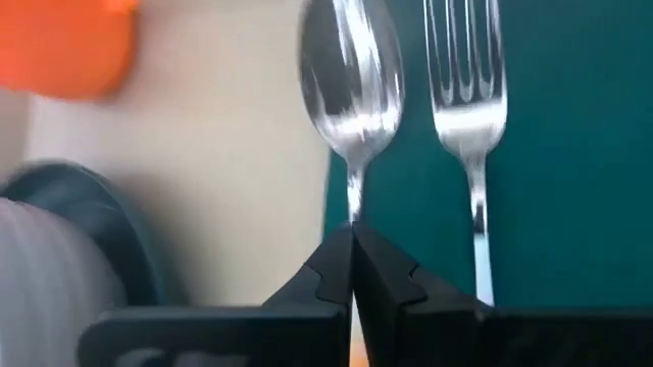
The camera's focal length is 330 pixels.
Suppose the picture is rotated 270 degrees clockwise. Is the fork located at (469, 83) then in the bottom or top half? Top.
If I tell you to grab whichever is farther right in the image, which do you take, the fork located at (469, 83) or the spoon located at (351, 75)? The fork.
